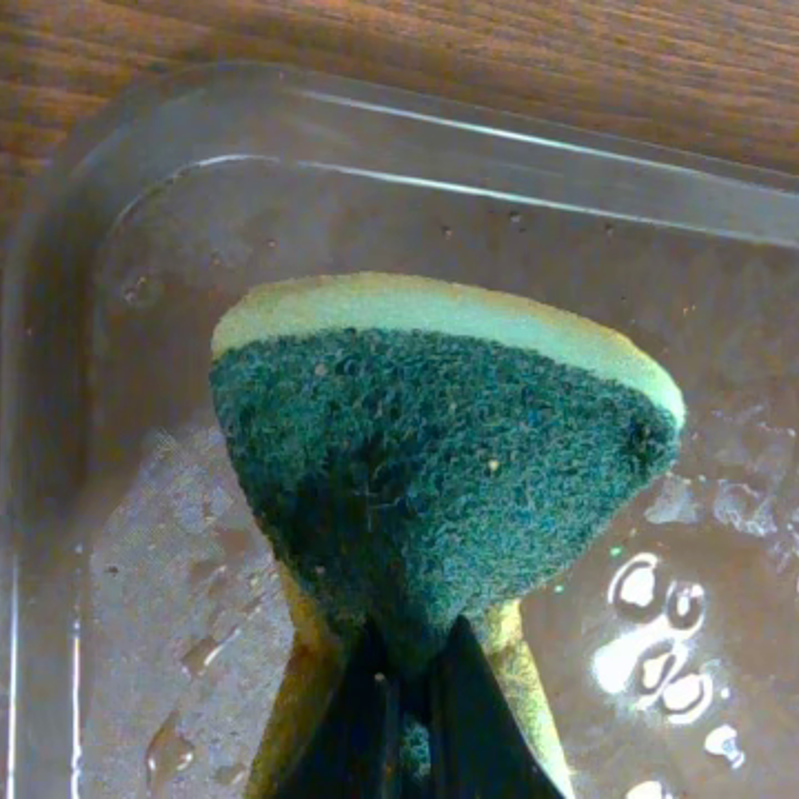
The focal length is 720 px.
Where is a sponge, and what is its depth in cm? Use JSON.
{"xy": [449, 420], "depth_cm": 8.9}
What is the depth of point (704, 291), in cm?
20.3
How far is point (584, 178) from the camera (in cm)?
18.0
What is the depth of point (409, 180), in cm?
16.6
